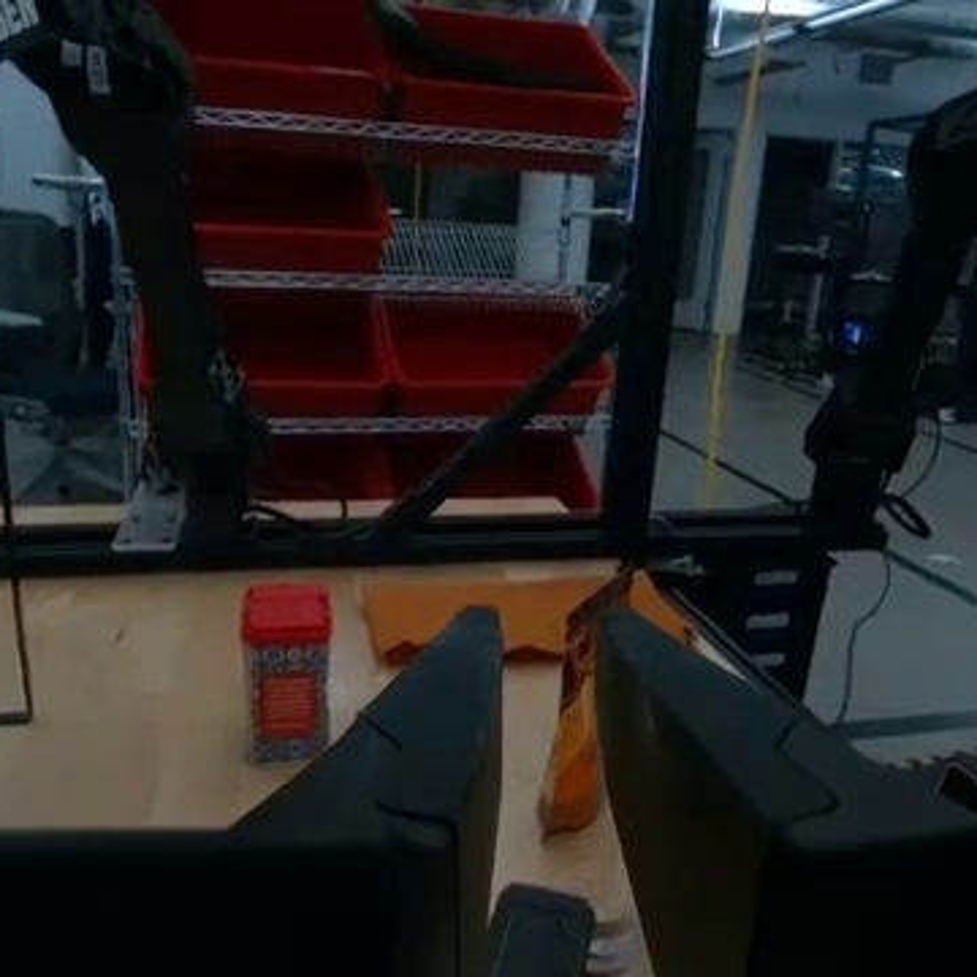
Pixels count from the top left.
Before the grasp: does the red-lidded tin @ (289, 620) fit within a 100 millimetres grip aperture? True or false?
true

How long is the red-lidded tin @ (289, 620), measured along its longest visible side? Spell it out.
ninety-three millimetres

